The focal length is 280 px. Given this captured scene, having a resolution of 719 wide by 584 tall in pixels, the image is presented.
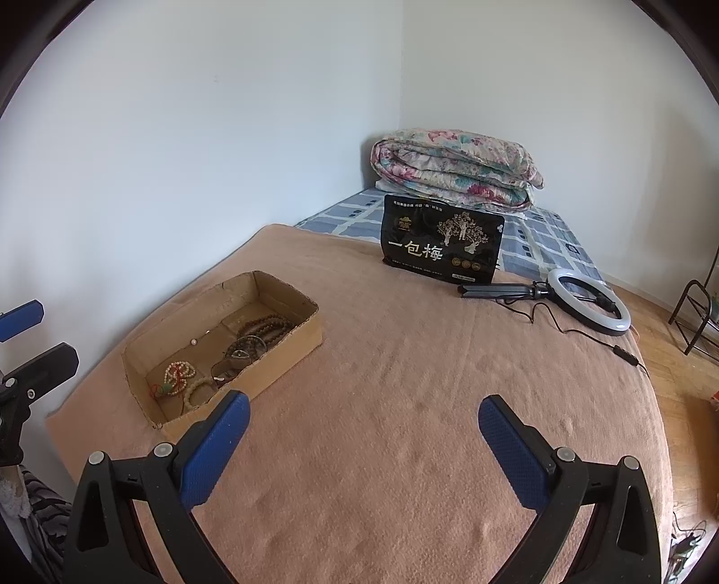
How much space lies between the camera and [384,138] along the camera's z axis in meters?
0.995

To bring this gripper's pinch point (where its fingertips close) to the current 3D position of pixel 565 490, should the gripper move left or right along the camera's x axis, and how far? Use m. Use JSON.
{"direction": "right", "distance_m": 0.053}

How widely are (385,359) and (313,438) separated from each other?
0.148 metres

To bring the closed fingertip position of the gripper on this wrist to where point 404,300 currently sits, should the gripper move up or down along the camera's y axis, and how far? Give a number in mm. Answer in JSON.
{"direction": "up", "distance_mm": 56}

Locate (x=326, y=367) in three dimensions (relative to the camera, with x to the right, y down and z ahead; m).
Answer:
(-0.048, 0.073, 0.360)

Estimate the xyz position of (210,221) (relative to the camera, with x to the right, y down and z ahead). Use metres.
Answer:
(-0.341, -0.203, 0.530)

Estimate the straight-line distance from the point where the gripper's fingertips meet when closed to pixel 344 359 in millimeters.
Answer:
246

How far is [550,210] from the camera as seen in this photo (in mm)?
1264

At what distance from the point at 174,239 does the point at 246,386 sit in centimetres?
38.4

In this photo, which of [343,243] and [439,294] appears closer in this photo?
[439,294]

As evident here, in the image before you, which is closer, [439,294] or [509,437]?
[509,437]

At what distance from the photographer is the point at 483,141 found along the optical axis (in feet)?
2.890

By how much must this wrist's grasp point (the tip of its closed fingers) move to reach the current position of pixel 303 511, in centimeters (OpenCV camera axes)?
(-5.8, 15.5, 8.1)

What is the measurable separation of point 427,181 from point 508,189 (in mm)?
355

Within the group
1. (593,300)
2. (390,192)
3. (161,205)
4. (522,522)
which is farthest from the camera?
(390,192)

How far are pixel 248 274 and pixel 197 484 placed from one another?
15.97 inches

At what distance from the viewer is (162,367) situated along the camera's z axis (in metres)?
0.329

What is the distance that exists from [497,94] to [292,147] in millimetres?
1227

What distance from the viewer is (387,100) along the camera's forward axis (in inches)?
44.13

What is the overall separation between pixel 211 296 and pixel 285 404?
0.701ft

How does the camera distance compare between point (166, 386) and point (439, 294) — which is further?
point (439, 294)

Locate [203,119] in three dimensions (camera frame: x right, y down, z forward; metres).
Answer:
(-0.329, -0.400, 0.398)

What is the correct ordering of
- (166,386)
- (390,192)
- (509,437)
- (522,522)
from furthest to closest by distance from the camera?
(390,192), (166,386), (522,522), (509,437)

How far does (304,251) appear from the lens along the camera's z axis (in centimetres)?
62.2

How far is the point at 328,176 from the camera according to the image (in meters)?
0.911

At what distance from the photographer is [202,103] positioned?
1.226 ft

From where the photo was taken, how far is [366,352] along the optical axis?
1.256 feet
